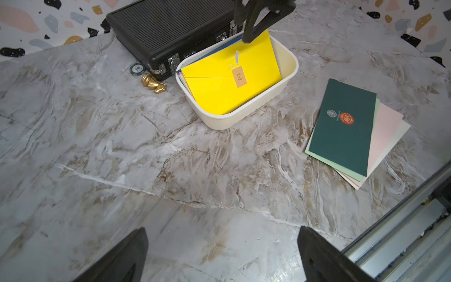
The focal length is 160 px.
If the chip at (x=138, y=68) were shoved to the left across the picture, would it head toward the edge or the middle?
the edge
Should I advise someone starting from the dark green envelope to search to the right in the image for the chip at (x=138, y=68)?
no
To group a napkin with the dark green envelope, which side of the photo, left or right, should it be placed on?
right
